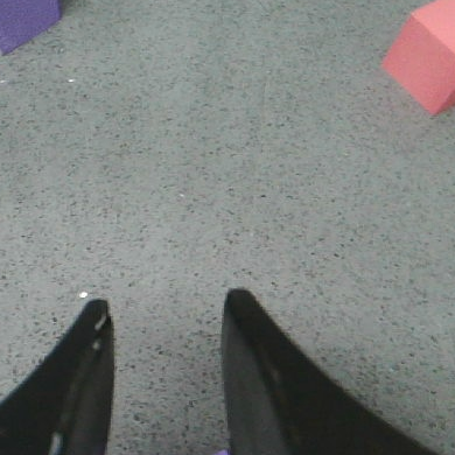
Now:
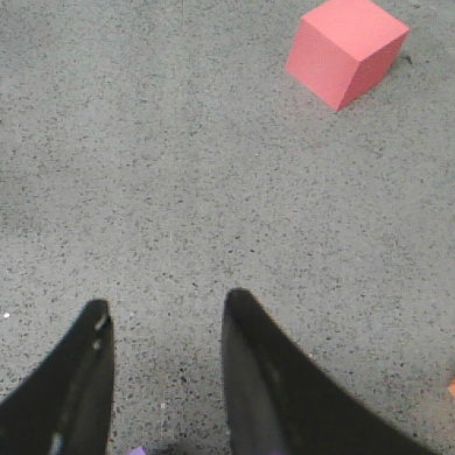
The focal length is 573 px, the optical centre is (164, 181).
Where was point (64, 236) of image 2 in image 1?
[144, 220]
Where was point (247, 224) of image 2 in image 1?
[332, 227]
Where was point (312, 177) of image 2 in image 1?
[403, 184]
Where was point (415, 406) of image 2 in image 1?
out of view
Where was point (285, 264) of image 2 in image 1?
[370, 272]
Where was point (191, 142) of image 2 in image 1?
[278, 135]
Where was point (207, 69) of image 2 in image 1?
[297, 59]
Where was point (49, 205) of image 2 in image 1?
[130, 187]
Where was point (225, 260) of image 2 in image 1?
[307, 262]
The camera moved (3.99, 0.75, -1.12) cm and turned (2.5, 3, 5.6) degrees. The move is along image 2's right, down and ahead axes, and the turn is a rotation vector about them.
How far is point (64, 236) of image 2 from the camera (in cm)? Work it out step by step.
Same point in image 1: (144, 220)
Lens distortion: small
With the camera's turn undone = (144, 220) rotated by (-2.5, -3, -5.6) degrees = (119, 249)
Shift in x = 119 - 64 = 55 px
Pixels from centre = 119 - 164 = -45 px
Depth = (focal length × move right - pixels from centre × move ahead) / shift = (573 × 3.99 - (-45) × (-1.12)) / 55 = (2286.27 - 50.4) / 55 = 2235.87 / 55 = 40.7 cm
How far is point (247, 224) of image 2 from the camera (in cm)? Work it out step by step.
Same point in image 1: (332, 227)
Lens distortion: small
With the camera's turn undone = (332, 227) rotated by (-2.5, -3, -5.6) degrees = (305, 236)
Shift in x = 305 - 247 = 58 px
Pixels from centre = 305 - 164 = 141 px
Depth = (focal length × move right - pixels from centre × move ahead) / shift = (573 × 3.99 - 141 × (-1.12)) / 58 = (2286.27 - (-157.92)) / 58 = 2444.19 / 58 = 42.1 cm
